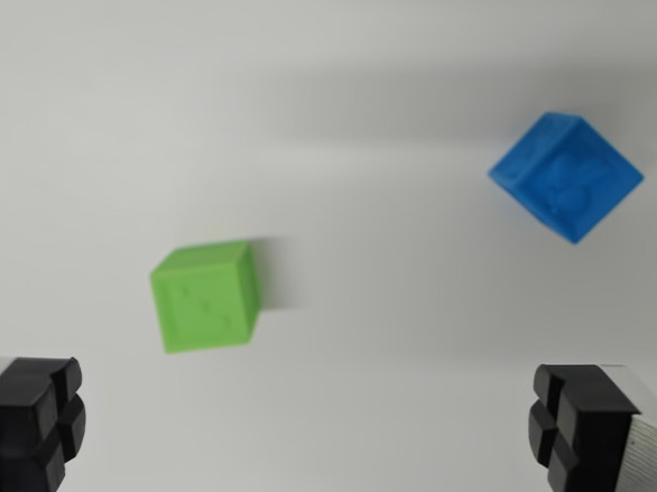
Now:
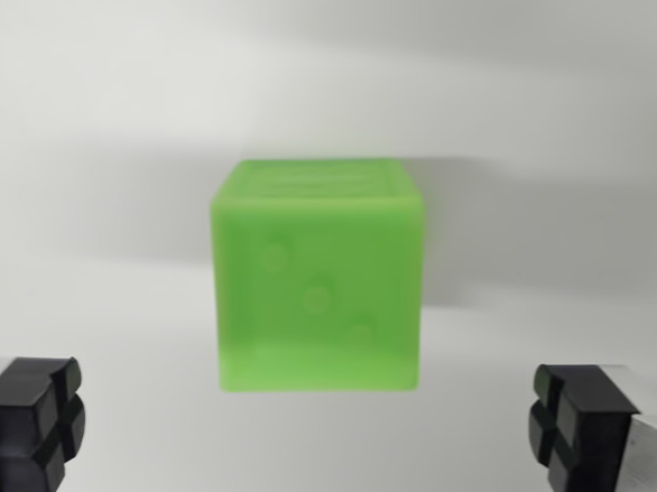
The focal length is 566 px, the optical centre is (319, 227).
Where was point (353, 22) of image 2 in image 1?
[215, 181]
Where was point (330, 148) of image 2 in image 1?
[214, 239]
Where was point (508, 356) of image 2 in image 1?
[324, 334]
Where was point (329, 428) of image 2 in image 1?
[238, 384]
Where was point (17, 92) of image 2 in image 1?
[63, 231]
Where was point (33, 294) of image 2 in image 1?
[79, 328]
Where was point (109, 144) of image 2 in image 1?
[109, 250]
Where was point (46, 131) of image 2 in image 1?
[78, 248]
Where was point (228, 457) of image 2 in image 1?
[188, 406]
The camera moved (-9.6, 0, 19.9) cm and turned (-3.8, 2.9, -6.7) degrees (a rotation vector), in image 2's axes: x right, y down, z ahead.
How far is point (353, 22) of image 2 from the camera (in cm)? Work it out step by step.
In image 1: (215, 181)
Lens distortion: small
With the camera's turn undone = (215, 181) rotated by (3.8, -2.9, 6.7) degrees = (193, 129)
Parallax in x = 193 − 353 = -160 px
Pixels from centre = 193 − 319 = -126 px
Depth = (focal length × move right − pixels from centre × move ahead) / parallax = (566 × (-9.6) − (-126) × 19.9) / (-160) = (-5433.6 − (-2507.4)) / (-160) = -2926.2 / (-160) = 18.3 cm
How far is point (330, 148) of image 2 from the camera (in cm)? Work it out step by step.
In image 1: (214, 239)
Lens distortion: small
With the camera's turn undone = (214, 239) rotated by (3.8, -2.9, 6.7) degrees = (185, 187)
Parallax in x = 185 − 330 = -145 px
Pixels from centre = 185 − 319 = -134 px
Depth = (focal length × move right − pixels from centre × move ahead) / parallax = (566 × (-9.6) − (-134) × 19.9) / (-145) = (-5433.6 − (-2666.6)) / (-145) = -2767 / (-145) = 19.1 cm
